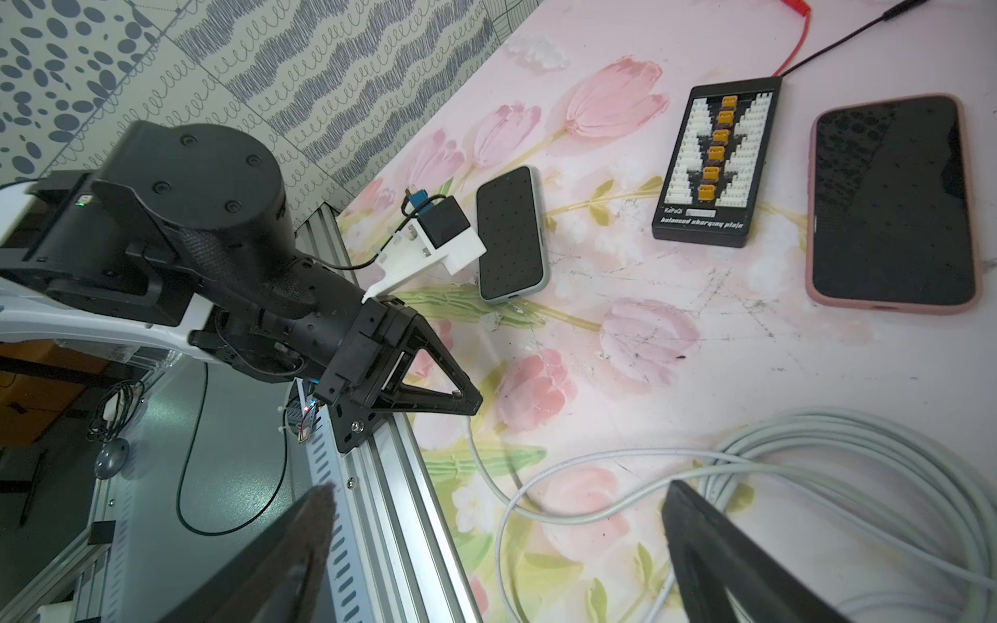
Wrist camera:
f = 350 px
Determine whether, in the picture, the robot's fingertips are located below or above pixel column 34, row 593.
above

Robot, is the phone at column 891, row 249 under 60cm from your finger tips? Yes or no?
yes

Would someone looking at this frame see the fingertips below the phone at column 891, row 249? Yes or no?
yes

